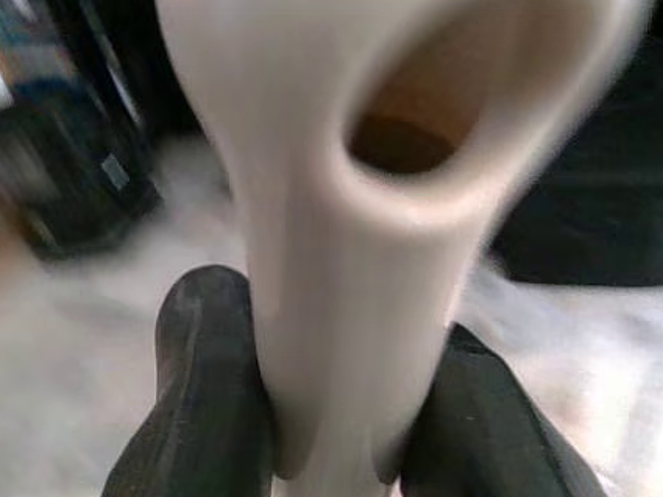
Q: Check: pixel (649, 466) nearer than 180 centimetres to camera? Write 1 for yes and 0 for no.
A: 1
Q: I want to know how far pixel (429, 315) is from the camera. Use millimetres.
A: 65 millimetres.
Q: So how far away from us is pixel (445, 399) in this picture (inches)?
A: 2.9 inches.
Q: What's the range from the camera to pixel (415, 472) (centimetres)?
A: 7.6 centimetres.
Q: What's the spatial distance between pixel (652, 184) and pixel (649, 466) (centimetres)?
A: 38.4 centimetres.
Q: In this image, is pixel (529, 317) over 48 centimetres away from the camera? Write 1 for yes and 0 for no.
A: 1
